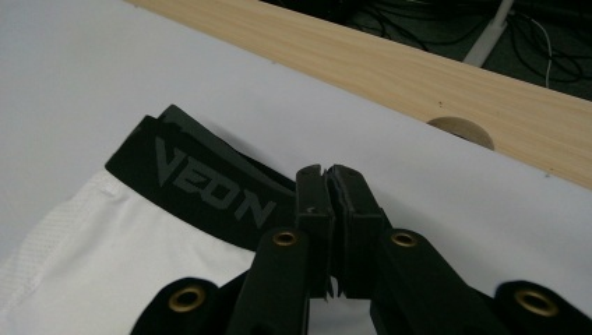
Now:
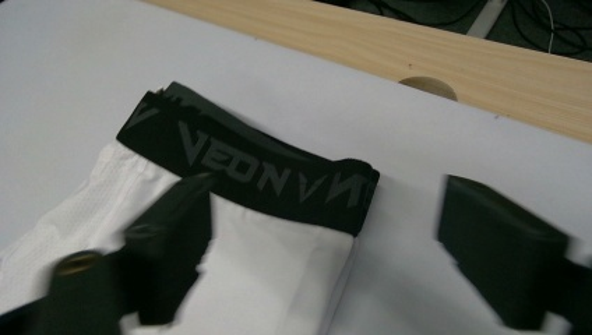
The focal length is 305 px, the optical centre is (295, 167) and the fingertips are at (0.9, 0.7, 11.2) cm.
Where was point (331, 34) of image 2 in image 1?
[353, 61]
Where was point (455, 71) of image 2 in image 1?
[490, 114]
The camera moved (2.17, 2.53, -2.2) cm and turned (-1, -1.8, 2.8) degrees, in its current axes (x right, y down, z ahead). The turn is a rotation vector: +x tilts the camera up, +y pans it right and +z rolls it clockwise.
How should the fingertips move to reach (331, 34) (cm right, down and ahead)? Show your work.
In image 1: (353, 61)
Lens distortion: small
Without the rotation = (353, 61) rotated by (1, 1.8, -2.8) degrees = (358, 51)
Shift in x = 358 − 331 = 27 px
Pixels from centre = 358 − 295 = 63 px
Depth = (focal length × move right − pixels from centre × move ahead) / shift = (305 × 2.17 − 63 × (-2.2)) / 27 = (661.85 − (-138.6)) / 27 = 800.45 / 27 = 29.6 cm
Right of the camera = (x − centre x) × depth / focal length = (331 − 295) × 29.6 / 305 = 3.5 cm
Down from the camera = (y − centre y) × depth / focal length = (34 − 167) × 29.6 / 305 = -12.9 cm
From the fingertips = (right, down, depth) − fingertips = (3.5, -12.9, 29.6) − (0.9, 0.7, 11.2) = (2.6, -13.6, 18.4) cm
Between the fingers? no
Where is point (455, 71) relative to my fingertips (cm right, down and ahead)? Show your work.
In image 1: (490, 114)
Lens distortion: small
Without the rotation = (490, 114) rotated by (1, 1.8, -2.8) degrees = (501, 97)
Shift in x = 501 − 455 = 46 px
Pixels from centre = 501 − 295 = 206 px
Depth = (focal length × move right − pixels from centre × move ahead) / shift = (305 × 2.17 − 206 × (-2.2)) / 46 = (661.85 − (-453.2)) / 46 = 1115.05 / 46 = 24.2 cm
Right of the camera ≈ 12.8 cm
Down from the camera ≈ -7.7 cm
From the fingertips = (right, down, depth) − fingertips = (12.8, -7.7, 24.2) − (0.9, 0.7, 11.2) = (11.9, -8.4, 13.0) cm
Between the fingers? no
